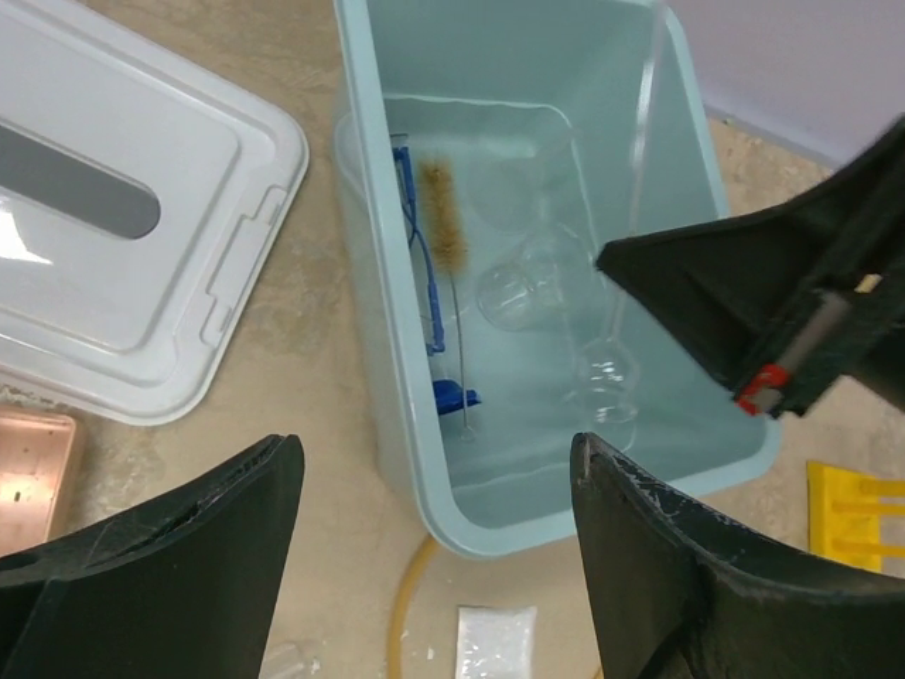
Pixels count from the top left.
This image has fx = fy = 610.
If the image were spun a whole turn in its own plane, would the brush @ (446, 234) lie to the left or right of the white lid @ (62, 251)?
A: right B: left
A
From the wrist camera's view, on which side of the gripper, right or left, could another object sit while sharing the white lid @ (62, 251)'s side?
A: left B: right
A
